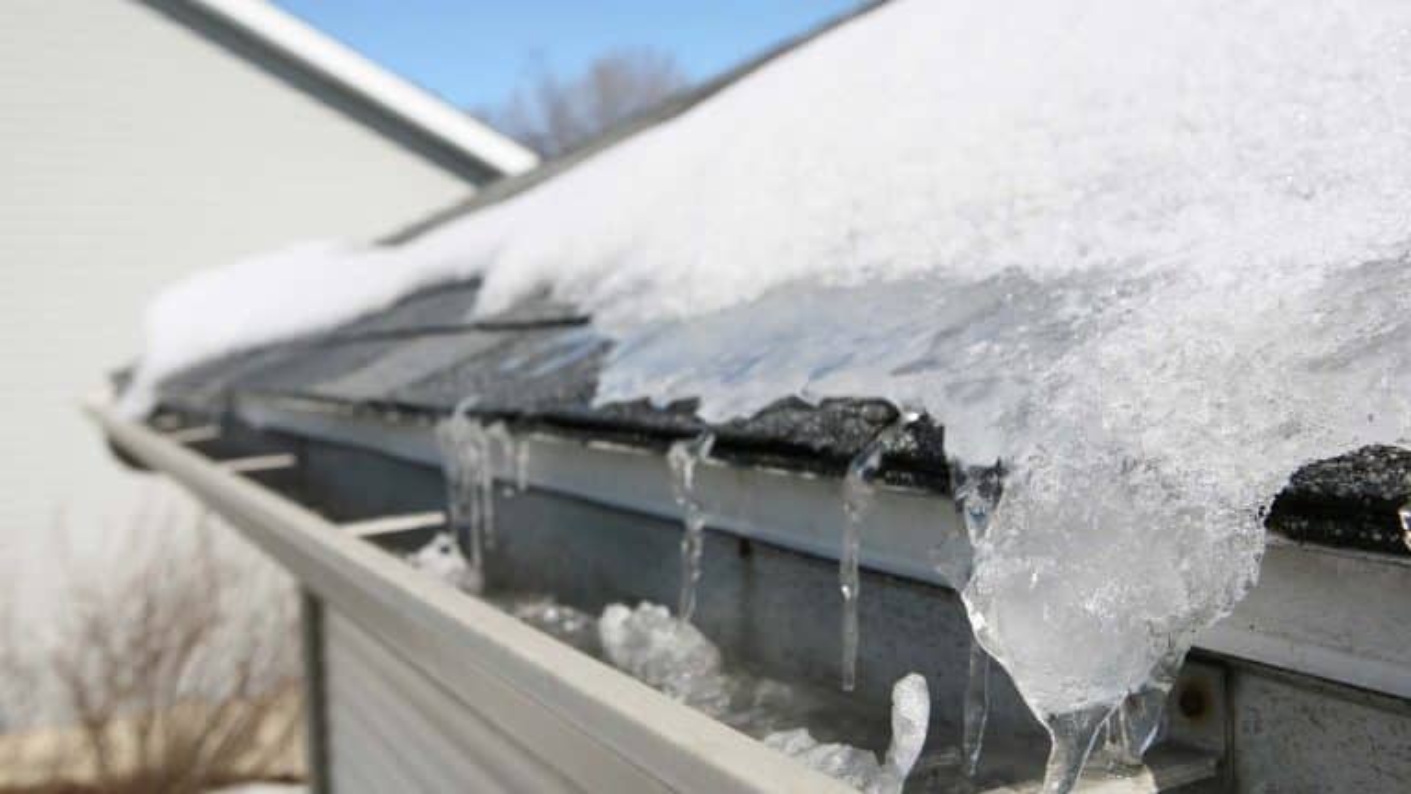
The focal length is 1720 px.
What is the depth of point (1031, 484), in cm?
60.2
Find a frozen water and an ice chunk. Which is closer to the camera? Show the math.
Frozen water: pixel (978, 669), depth ≈ 67.9 cm
Ice chunk: pixel (665, 655), depth ≈ 82.4 cm
Compare the depths: 67.9 < 82.4
Closer to the camera: frozen water
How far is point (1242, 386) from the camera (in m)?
0.582
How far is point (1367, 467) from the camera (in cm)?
54.9
